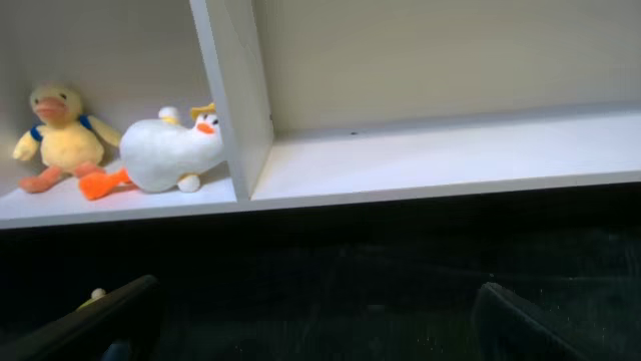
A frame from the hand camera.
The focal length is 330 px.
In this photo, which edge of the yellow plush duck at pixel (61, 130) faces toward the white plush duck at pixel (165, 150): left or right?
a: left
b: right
b: right
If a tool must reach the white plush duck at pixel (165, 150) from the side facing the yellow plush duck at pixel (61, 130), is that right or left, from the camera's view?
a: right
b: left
b: left
